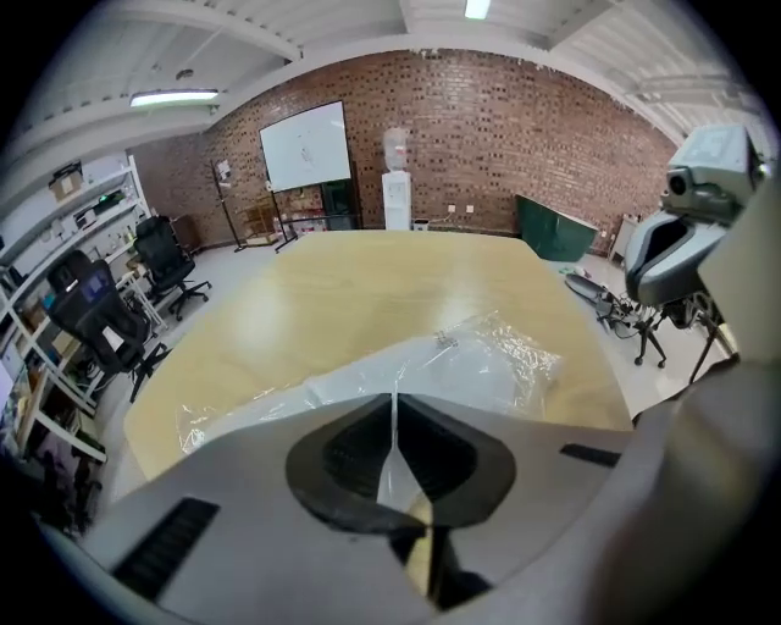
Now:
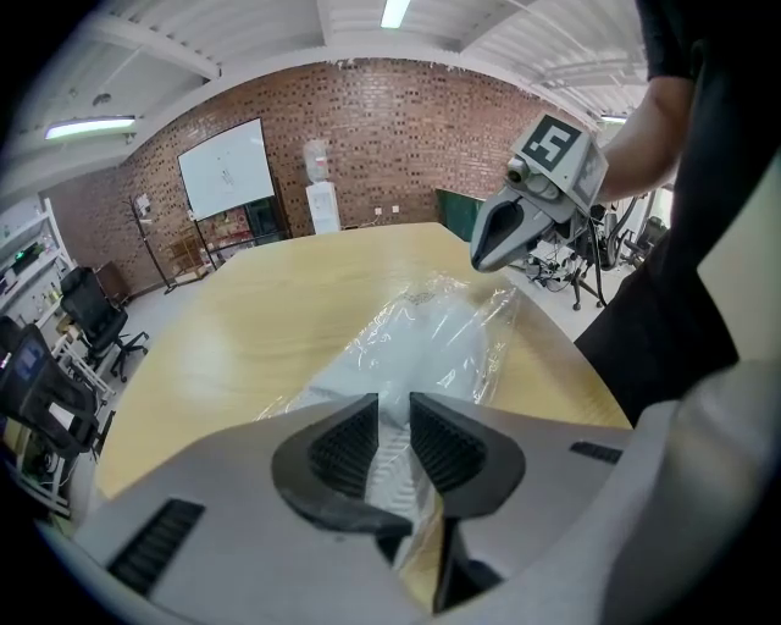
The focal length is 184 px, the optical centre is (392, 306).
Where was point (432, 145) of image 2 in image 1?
[517, 148]
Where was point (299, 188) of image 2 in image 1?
[375, 174]
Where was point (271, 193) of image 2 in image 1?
[347, 176]
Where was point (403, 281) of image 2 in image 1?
[475, 313]
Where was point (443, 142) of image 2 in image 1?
[529, 145]
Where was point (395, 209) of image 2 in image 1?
[470, 209]
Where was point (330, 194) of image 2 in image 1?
[405, 185]
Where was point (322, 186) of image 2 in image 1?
[398, 175]
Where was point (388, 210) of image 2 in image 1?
[462, 209]
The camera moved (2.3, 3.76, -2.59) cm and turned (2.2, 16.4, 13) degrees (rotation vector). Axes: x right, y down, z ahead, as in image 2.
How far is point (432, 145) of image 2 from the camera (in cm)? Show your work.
Match in image 1: (517, 148)
Lens distortion: too large to triangulate
Estimated depth ≈ 202.9 cm
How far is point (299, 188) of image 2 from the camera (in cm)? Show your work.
Match in image 1: (375, 174)
Lens distortion: too large to triangulate
Estimated depth ≈ 205.8 cm
